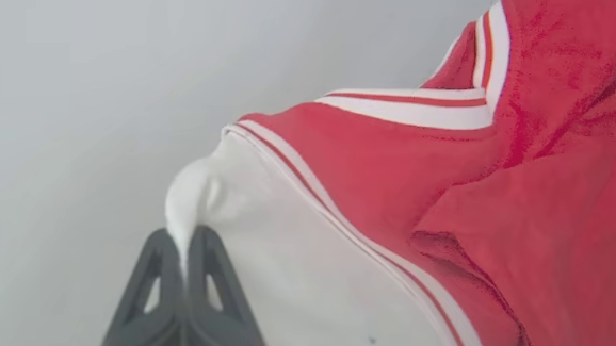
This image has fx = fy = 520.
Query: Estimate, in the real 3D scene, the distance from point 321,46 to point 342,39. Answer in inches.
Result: About 1.1 inches.
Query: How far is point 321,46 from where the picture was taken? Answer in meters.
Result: Roughly 0.547 meters.
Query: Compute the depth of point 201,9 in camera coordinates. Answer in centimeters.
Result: 44.8 centimeters, roughly.
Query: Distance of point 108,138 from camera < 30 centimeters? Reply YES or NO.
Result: NO
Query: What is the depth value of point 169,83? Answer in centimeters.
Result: The depth is 45.1 centimeters.
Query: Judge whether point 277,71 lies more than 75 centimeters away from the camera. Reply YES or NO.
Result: NO
